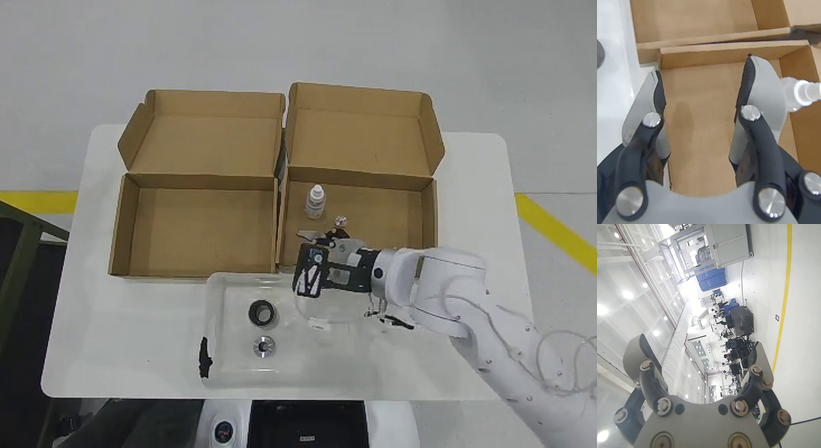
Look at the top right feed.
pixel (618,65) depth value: 251 millimeters
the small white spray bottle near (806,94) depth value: 180 millimeters
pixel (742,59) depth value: 278 millimeters
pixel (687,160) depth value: 275 millimeters
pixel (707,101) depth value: 281 millimeters
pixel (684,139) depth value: 273 millimeters
